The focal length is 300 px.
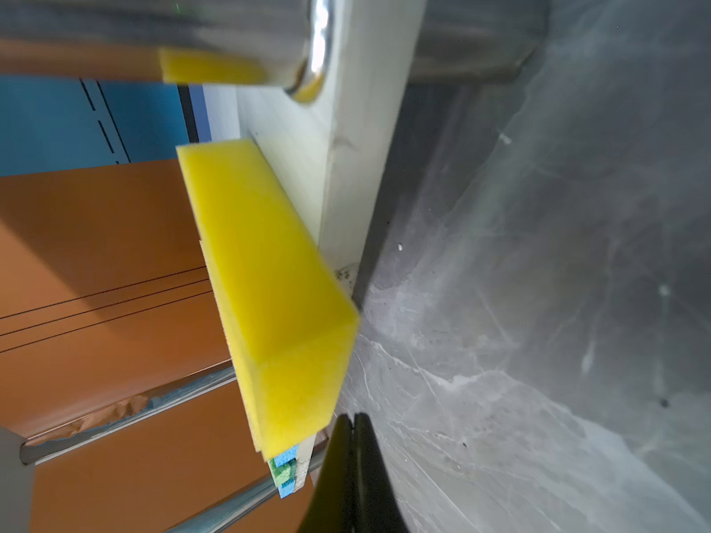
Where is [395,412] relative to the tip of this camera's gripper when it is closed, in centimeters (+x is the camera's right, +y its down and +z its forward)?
(3.0, 4.9, 11.9)

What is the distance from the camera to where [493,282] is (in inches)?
4.45

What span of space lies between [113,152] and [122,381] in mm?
532

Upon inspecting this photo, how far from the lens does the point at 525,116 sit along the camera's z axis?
88mm

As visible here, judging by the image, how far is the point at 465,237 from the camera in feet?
0.391

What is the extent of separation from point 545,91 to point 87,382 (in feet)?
2.657

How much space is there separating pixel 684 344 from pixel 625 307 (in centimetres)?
1.2

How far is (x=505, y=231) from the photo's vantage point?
10.3 cm

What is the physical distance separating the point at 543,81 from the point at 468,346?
9.6 cm

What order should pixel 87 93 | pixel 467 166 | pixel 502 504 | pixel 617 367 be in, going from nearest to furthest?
pixel 617 367 < pixel 467 166 < pixel 502 504 < pixel 87 93

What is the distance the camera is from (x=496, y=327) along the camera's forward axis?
0.117 m

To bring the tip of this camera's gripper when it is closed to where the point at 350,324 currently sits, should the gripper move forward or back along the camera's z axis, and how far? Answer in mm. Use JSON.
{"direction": "back", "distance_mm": 26}

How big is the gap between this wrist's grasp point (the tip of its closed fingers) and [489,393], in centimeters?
6.8

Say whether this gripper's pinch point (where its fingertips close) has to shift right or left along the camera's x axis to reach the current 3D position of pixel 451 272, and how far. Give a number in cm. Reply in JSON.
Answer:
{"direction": "right", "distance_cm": 4.4}

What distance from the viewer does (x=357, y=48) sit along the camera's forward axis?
49 millimetres

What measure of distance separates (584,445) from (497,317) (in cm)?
4.4

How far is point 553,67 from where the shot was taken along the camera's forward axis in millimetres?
78

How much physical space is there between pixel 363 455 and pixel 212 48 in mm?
85

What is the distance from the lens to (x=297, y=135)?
0.071 meters

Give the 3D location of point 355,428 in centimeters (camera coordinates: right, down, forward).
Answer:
(0.0, 4.2, 8.5)

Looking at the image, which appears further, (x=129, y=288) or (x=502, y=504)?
(x=129, y=288)

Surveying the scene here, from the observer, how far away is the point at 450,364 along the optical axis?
0.485 ft

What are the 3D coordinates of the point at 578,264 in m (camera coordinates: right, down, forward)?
(0.064, -0.001, 0.086)

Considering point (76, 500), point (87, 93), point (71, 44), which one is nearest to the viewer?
point (71, 44)

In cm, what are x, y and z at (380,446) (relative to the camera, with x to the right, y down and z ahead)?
(2.1, 14.2, 25.7)

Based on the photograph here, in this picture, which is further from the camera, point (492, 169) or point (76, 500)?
point (76, 500)

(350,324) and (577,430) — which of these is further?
(577,430)
